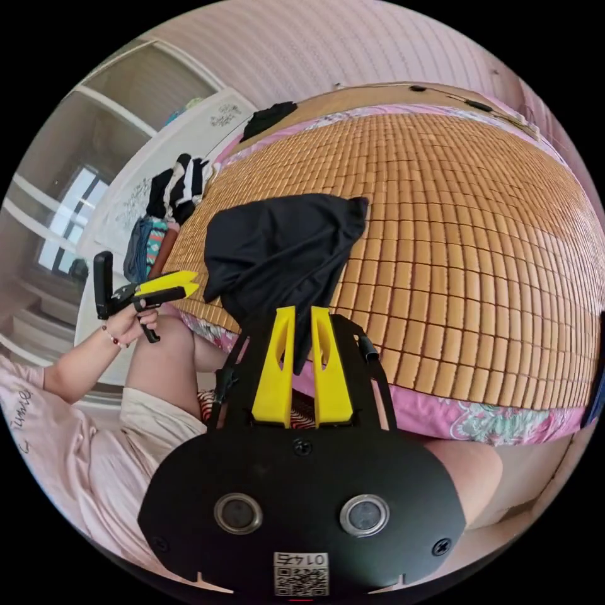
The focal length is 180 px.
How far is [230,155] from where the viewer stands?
85.0 cm

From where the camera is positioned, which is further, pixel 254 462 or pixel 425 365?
pixel 425 365

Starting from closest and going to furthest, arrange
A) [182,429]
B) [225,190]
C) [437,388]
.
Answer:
[437,388], [182,429], [225,190]

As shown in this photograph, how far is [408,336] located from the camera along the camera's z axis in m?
0.185

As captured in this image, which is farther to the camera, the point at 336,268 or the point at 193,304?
the point at 193,304

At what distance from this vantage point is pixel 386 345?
0.195m

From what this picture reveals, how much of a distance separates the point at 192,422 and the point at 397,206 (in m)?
0.553

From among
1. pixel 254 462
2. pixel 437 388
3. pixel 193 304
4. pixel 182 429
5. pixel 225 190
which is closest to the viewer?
pixel 254 462

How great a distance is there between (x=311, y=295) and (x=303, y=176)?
34.7 cm

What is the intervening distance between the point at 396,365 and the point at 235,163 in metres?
1.095

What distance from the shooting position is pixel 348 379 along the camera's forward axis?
0.229 ft

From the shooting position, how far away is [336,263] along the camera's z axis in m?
0.251

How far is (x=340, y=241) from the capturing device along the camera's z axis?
0.251 m

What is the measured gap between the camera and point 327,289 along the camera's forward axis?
245mm

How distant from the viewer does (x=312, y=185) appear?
0.352 m

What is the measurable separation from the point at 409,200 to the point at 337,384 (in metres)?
0.313

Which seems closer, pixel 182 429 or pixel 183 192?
pixel 182 429

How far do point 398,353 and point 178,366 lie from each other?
48.8 centimetres

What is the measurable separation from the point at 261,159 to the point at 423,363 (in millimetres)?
824

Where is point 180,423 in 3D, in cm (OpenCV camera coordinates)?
(-24.3, 22.7, 25.6)

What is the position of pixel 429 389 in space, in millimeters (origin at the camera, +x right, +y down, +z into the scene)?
(141, 90, 156)

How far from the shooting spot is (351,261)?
0.823ft

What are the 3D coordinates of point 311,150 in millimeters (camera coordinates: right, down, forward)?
(26, -482, 416)
